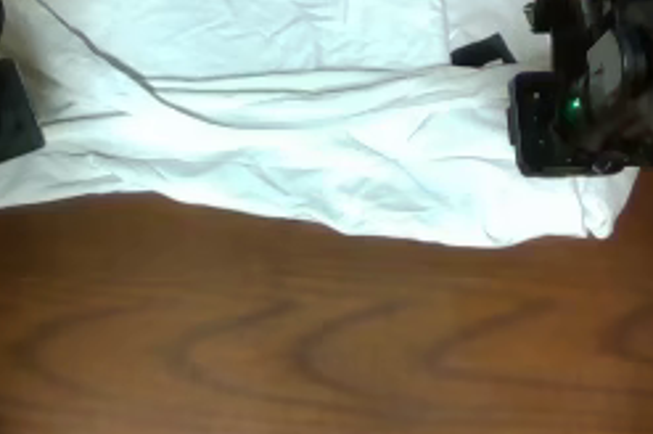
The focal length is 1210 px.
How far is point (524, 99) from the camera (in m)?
0.795
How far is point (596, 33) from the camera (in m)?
0.748
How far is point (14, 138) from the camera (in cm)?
83.7
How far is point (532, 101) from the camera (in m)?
0.796
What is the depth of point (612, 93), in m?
0.659
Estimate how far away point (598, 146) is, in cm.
77.0
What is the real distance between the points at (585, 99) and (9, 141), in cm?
38.5
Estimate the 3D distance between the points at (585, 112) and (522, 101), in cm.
5.3
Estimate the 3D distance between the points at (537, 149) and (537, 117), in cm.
2.1
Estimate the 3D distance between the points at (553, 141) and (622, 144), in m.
0.050
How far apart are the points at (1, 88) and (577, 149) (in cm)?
39.1
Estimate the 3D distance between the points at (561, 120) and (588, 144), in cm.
2.3
